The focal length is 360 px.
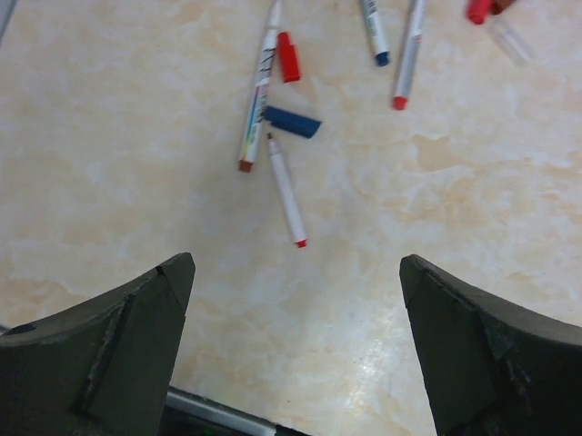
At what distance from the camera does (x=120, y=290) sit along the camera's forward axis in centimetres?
10.4

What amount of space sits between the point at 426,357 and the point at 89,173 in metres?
0.253

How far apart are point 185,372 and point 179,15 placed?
10.51 inches

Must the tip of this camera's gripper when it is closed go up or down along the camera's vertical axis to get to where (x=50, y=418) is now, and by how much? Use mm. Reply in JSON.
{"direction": "down", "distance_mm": 19}

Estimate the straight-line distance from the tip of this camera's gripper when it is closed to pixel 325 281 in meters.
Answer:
0.129

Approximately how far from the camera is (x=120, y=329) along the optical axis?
0.294 ft

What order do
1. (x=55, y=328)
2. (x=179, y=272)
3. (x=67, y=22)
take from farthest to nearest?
1. (x=67, y=22)
2. (x=179, y=272)
3. (x=55, y=328)

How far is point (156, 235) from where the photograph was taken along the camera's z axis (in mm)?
264

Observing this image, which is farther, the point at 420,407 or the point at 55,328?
the point at 420,407

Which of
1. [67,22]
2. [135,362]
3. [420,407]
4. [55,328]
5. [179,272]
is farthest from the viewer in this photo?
[420,407]

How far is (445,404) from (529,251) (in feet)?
0.758

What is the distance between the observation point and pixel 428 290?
11.8cm

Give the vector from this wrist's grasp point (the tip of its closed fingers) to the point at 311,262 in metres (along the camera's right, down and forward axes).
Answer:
(0.011, 0.014, 0.123)

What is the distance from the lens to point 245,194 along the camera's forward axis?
267mm

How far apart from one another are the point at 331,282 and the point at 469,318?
0.186 meters

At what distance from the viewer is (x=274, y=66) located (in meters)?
0.263

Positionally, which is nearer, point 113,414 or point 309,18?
point 113,414

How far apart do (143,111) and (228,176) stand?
7.8 cm

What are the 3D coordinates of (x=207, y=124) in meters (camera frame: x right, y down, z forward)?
(-0.065, -0.069, 0.263)

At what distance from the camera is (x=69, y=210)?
0.258 meters

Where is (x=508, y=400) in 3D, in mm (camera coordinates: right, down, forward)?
(45, 38, 74)

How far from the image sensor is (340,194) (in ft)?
0.891

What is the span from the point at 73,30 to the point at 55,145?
8.4 centimetres

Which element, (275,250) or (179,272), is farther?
(275,250)

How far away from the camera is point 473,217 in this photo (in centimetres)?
27.9

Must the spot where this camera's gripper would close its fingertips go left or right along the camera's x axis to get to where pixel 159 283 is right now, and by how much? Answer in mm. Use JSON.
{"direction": "left", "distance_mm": 45}

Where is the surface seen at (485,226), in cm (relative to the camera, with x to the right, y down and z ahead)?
(15.0, 0.6, 28.0)
